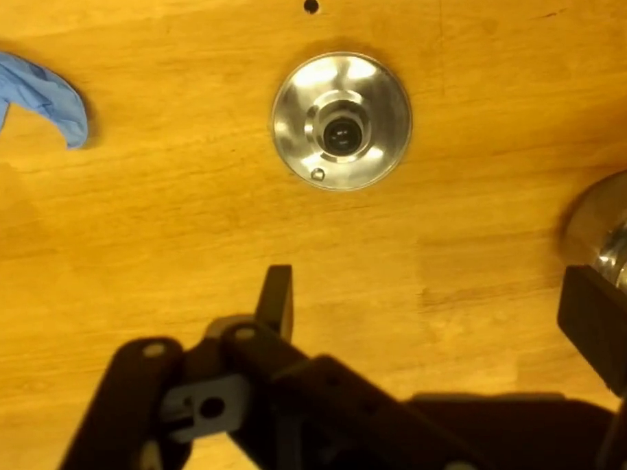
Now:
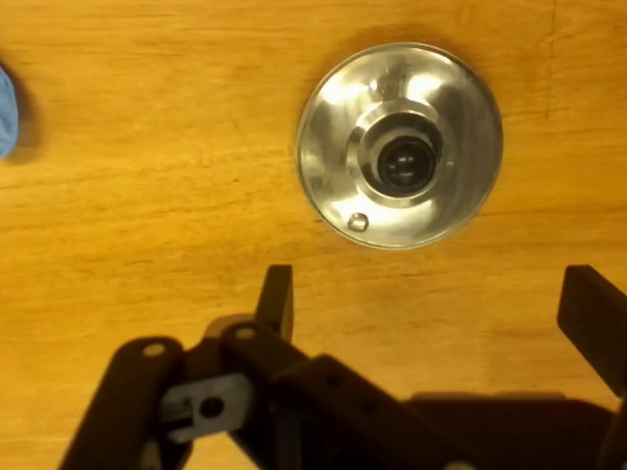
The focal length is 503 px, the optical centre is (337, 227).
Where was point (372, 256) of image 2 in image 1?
[331, 196]
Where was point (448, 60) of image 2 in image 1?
[367, 62]
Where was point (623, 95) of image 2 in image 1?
[495, 75]
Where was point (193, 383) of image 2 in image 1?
on the gripper
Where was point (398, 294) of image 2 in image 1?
[353, 221]
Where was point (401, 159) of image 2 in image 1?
[339, 133]
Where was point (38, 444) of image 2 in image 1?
[117, 335]
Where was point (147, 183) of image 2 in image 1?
[174, 156]
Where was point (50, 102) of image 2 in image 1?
[104, 106]
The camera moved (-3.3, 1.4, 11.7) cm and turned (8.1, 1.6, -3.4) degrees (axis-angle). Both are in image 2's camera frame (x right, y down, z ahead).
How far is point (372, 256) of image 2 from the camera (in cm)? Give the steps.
Match in image 1: (331, 196)
Lens distortion: small
Corrected for the turn = (331, 196) rotated by (-8.1, -1.6, 3.4) degrees = (317, 266)
Disparity in x = 317 - 372 = -55 px
Pixels from centre = 317 - 337 = -20 px
Depth = (focal length × move right - pixels from centre × move ahead) / disparity = (503 × (-3.3) - (-20) × 11.7) / (-55) = (-1659.9 - (-234)) / (-55) = -1425.9 / (-55) = 25.9 cm
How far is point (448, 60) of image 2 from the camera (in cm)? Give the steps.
Match in image 1: (367, 62)
Lens distortion: small
Corrected for the turn = (367, 62) rotated by (-8.1, -1.6, 3.4) degrees = (359, 139)
Disparity in x = 359 - 448 = -89 px
Pixels from centre = 359 - 337 = 22 px
Depth = (focal length × move right - pixels from centre × move ahead) / disparity = (503 × (-3.3) - 22 × 11.7) / (-89) = (-1659.9 - 257.4) / (-89) = -1917.3 / (-89) = 21.5 cm
